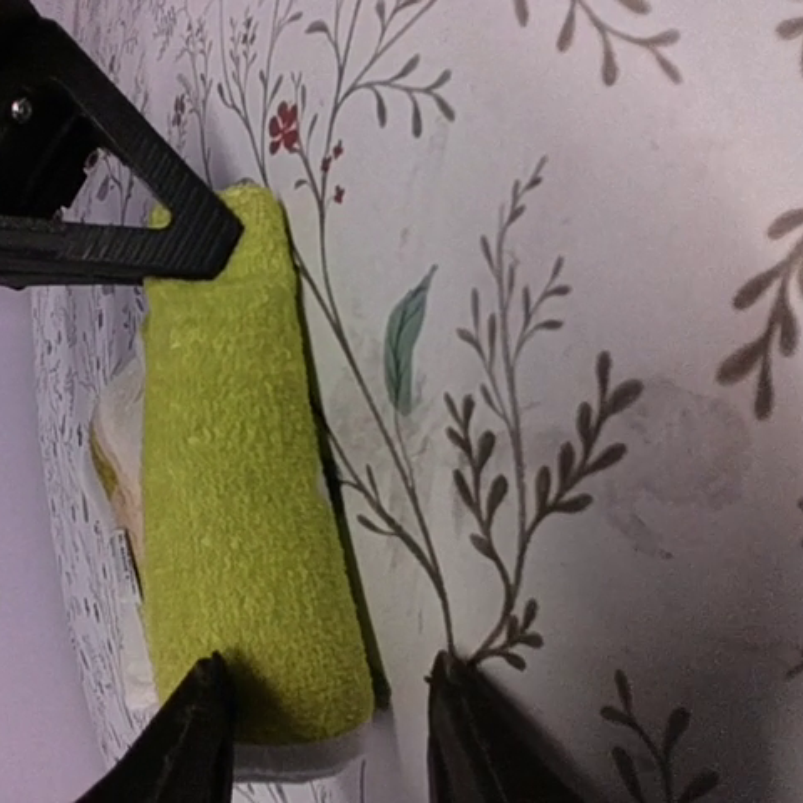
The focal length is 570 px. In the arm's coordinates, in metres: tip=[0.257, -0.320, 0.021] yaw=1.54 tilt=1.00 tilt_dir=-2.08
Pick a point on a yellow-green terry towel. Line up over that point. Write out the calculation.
Yellow-green terry towel: pixel (245, 567)
Where the gripper would land: (344, 677)
Offset right in the image ≈ -0.018 m
Offset up in the image ≈ 0.019 m
Image right, in the arm's axes = (cos(yaw), sin(yaw)) = (cos(1.54), sin(1.54)) = (0.031, 1.000)
Image up, in the arm's axes = (-sin(yaw), cos(yaw)) = (-1.000, 0.031)
Move = offset right × image right + offset up × image up = -0.018 × (0.031, 1.000) + 0.019 × (-1.000, 0.031) = (-0.020, -0.017) m
Target = tip + move = (0.257, -0.320) + (-0.020, -0.017) = (0.237, -0.337) m
Length of the move = √((-0.020)² + (-0.017)²) = 0.026 m
Lined up before the move (within 0.02 m)? 0.026 ≥ 0.02, so no
